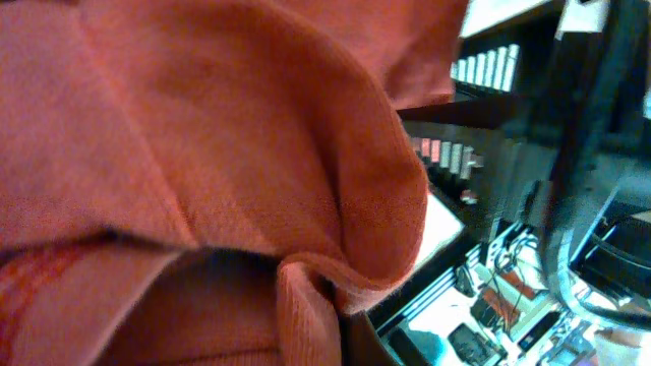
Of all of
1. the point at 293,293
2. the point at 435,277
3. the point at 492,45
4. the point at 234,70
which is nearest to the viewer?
the point at 293,293

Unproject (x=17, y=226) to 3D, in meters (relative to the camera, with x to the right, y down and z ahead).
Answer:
(-0.092, 0.013, 0.097)

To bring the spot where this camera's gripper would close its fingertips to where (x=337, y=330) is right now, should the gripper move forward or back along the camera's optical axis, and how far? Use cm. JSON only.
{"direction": "back", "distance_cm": 2.0}

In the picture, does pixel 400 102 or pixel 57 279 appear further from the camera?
pixel 400 102

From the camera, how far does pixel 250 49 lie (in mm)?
128

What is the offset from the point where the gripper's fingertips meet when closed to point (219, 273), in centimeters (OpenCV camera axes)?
(-3.3, -0.5, 0.8)

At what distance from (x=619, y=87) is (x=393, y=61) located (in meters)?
0.106

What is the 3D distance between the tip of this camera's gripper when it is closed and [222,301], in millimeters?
30

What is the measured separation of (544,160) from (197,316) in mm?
123

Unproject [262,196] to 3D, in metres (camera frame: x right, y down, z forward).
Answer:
(-0.022, 0.004, 0.112)

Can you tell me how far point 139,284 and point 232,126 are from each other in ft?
0.202

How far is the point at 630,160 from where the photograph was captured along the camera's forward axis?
0.099 m

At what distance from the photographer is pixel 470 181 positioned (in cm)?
14.0

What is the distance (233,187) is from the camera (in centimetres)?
11.2

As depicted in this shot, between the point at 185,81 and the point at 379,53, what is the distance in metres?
0.100

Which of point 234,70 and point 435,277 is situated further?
point 435,277

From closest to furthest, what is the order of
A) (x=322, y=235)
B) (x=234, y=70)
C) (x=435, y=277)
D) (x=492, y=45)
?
(x=322, y=235), (x=234, y=70), (x=492, y=45), (x=435, y=277)

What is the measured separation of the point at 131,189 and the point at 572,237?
0.155m

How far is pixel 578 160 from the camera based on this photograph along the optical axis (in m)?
0.103

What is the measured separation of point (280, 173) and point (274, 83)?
1.47 inches

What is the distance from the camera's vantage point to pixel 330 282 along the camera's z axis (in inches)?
3.67

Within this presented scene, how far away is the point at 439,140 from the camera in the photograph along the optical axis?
5.48 inches

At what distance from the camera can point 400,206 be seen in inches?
4.03

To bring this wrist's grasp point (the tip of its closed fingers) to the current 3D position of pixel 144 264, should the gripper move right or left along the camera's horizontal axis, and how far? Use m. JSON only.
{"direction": "left", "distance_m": 0.055}

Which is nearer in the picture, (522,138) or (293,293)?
(293,293)

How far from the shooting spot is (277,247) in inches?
4.05

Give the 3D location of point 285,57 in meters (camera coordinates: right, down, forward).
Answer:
(-0.016, -0.048, 0.126)
